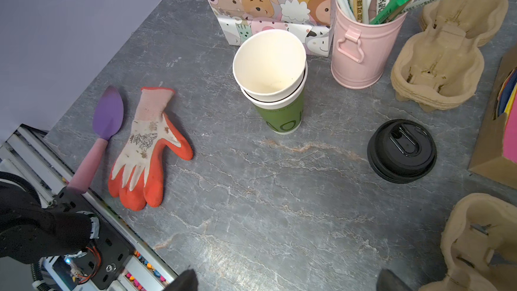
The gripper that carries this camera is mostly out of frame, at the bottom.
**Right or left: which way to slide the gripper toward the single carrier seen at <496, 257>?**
Right

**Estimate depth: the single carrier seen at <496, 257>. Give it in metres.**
Approximately 0.261 m

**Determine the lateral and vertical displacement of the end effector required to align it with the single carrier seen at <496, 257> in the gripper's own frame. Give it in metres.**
Right by 0.277 m; down by 0.126 m

